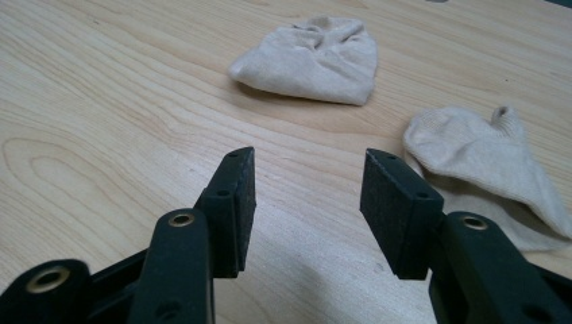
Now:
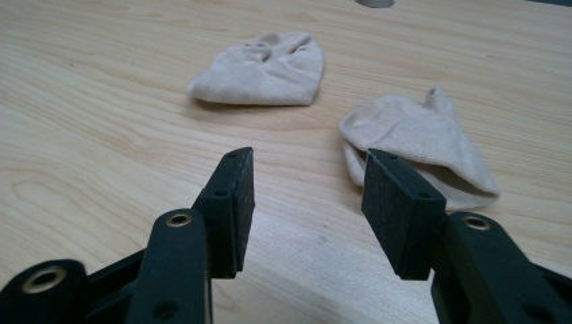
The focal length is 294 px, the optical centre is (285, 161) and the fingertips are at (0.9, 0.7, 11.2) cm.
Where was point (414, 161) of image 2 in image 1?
[493, 193]
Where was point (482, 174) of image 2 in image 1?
[562, 217]
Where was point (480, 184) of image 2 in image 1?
[560, 228]
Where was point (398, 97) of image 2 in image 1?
[463, 111]
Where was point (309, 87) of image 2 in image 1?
[365, 85]
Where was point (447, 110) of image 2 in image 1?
[519, 134]
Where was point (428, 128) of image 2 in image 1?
[504, 155]
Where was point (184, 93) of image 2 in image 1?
[224, 74]
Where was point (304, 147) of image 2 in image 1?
[356, 155]
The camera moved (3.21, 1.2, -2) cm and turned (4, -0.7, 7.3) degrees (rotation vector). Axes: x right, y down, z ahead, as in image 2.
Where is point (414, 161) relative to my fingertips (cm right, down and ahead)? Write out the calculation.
In image 1: (493, 193)
Lens distortion: small
Without the rotation = (493, 193) rotated by (-4, 0.7, -7.3) degrees = (504, 187)
Shift in x = 504 - 414 = 90 px
Pixels from centre = 504 - 285 = 219 px
Depth = (focal length * move right - pixels from centre * move ahead) / shift = (294 * 3.21 - 219 * (-2)) / 90 = (943.74 - (-438)) / 90 = 1381.74 / 90 = 15.4 cm
Right of the camera = (x - centre x) * depth / focal length = (414 - 285) * 15.4 / 294 = 6.8 cm
Down from the camera = (y - centre y) * depth / focal length = (161 - 161) * 15.4 / 294 = 0.0 cm
From the fingertips = (right, down, depth) - fingertips = (6.8, 0.0, 15.4) - (0.9, 0.7, 11.2) = (5.9, -0.7, 4.2) cm
Between the fingers? no
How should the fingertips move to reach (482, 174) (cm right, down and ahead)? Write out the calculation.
In image 1: (562, 217)
Lens distortion: small
Without the rotation = (562, 217) rotated by (-4, 0.7, -7.3) degrees = (579, 202)
Shift in x = 579 - 482 = 97 px
Pixels from centre = 579 - 285 = 294 px
Depth = (focal length * move right - pixels from centre * move ahead) / shift = (294 * 3.21 - 294 * (-2)) / 97 = (943.74 - (-588)) / 97 = 1531.74 / 97 = 15.8 cm
Right of the camera = (x - centre x) * depth / focal length = (482 - 285) * 15.8 / 294 = 10.6 cm
Down from the camera = (y - centre y) * depth / focal length = (174 - 161) * 15.8 / 294 = 0.7 cm
From the fingertips = (right, down, depth) - fingertips = (10.6, 0.7, 15.8) - (0.9, 0.7, 11.2) = (9.7, 0.0, 4.6) cm
Between the fingers? no
